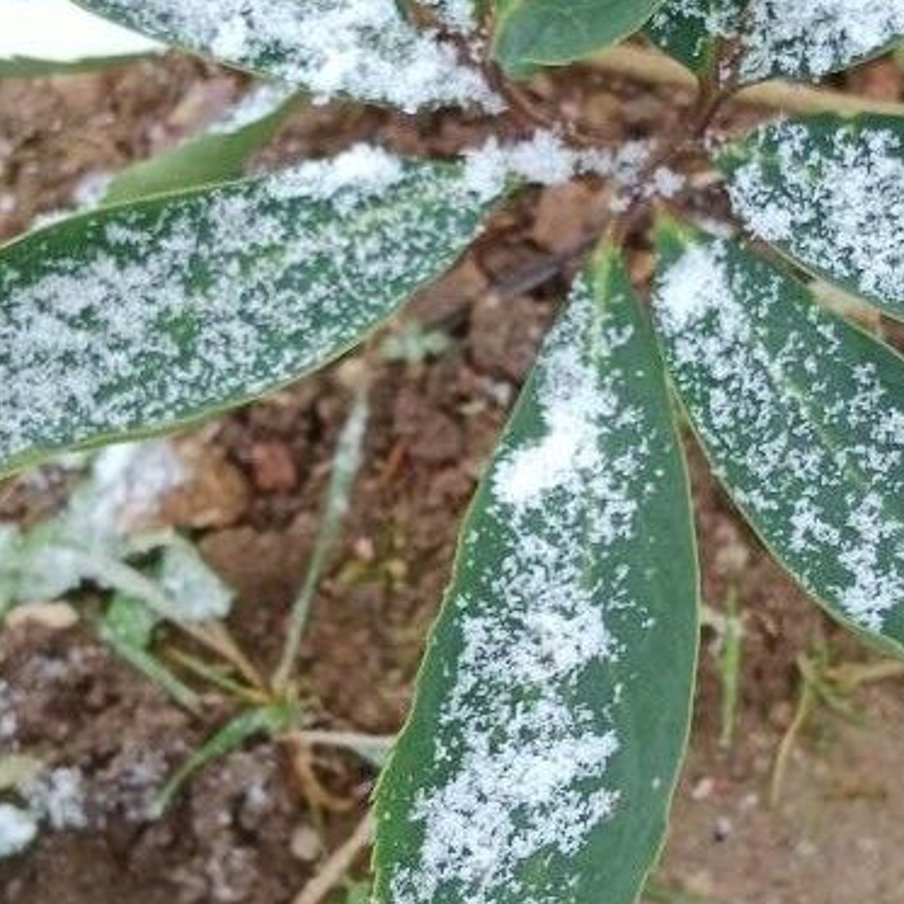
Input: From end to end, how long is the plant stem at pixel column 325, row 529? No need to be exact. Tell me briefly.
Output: That's around 5 centimeters.
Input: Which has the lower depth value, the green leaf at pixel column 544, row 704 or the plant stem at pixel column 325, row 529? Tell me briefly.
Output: Should be the green leaf.
